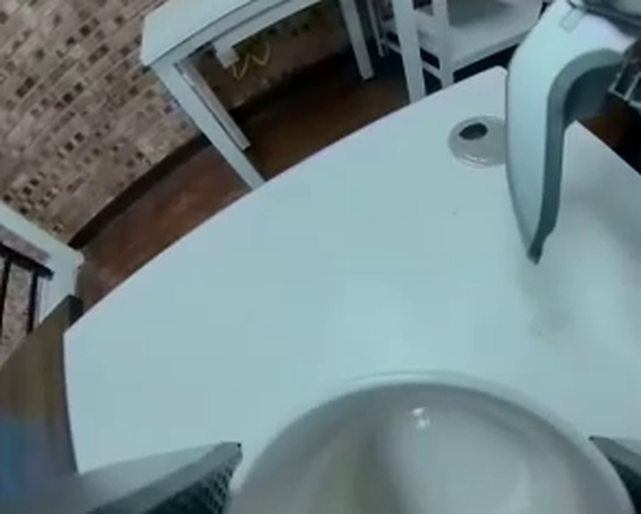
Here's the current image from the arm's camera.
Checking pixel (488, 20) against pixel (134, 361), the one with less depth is pixel (134, 361).
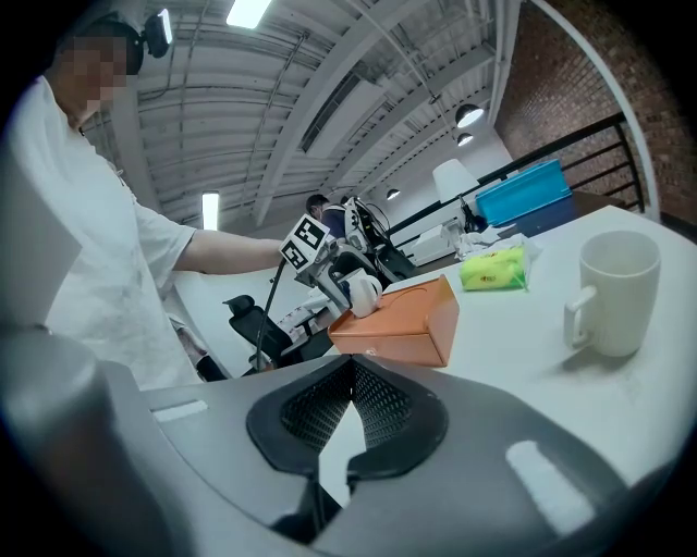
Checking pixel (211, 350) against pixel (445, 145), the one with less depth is pixel (211, 350).
